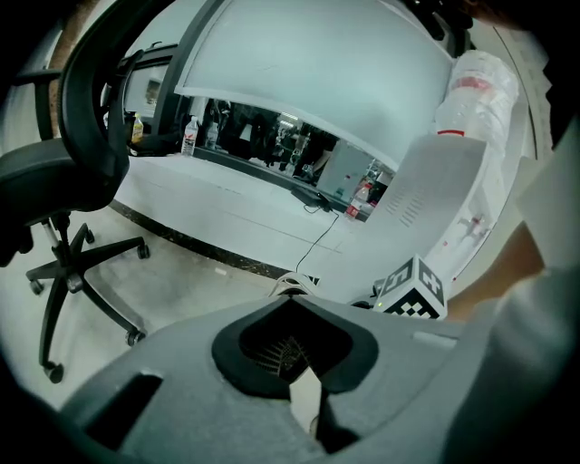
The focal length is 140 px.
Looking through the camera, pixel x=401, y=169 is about 37.9 centimetres away.
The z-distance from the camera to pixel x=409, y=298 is 11.0 centimetres.
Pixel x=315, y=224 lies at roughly 53.4 centimetres from the camera.
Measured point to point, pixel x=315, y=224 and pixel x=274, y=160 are 52.9 centimetres apart.
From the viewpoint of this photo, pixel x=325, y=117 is 61.3 centimetres away.
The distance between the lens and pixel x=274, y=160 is 80.0 centimetres.
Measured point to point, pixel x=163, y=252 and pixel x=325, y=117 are 109.7 centimetres apart.
